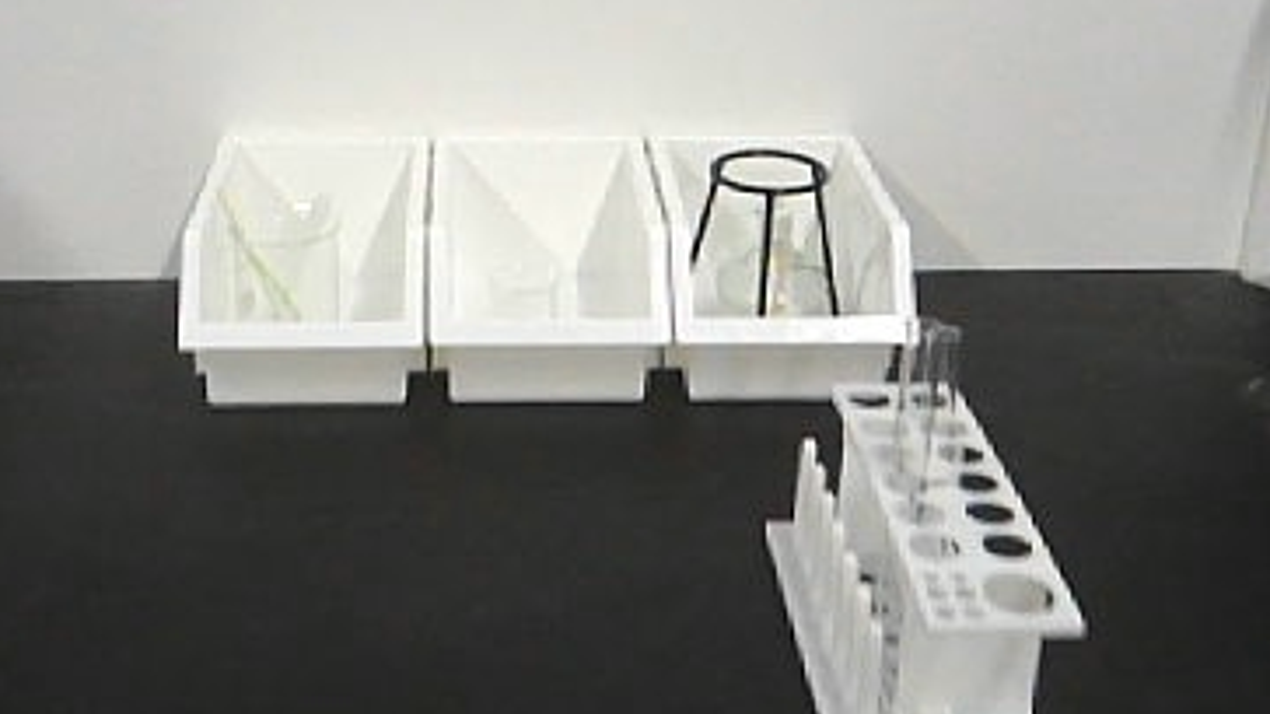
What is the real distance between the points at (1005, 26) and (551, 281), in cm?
37.9
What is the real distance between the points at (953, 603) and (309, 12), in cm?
68.1
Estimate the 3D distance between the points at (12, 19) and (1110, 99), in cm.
80.7
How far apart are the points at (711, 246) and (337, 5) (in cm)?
32.6
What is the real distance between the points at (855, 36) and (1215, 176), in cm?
30.6
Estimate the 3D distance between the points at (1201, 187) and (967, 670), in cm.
64.9
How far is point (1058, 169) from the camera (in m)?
1.315
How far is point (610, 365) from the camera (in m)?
1.139
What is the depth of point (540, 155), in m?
1.294
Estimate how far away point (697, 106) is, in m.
1.288
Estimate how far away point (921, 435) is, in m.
0.901
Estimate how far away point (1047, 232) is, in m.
1.336
